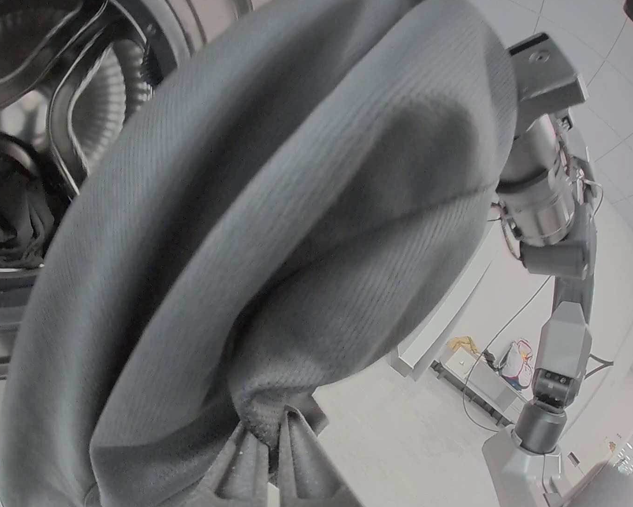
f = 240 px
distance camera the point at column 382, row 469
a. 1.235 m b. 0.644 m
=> b. 0.644 m
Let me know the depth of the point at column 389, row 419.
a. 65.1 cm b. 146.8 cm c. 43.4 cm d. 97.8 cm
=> d. 97.8 cm
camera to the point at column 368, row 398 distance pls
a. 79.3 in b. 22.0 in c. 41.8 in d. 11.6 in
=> c. 41.8 in
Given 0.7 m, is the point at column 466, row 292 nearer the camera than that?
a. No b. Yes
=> a. No
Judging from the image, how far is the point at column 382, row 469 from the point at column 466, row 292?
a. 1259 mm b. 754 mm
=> a. 1259 mm
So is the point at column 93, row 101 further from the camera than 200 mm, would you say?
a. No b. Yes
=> b. Yes
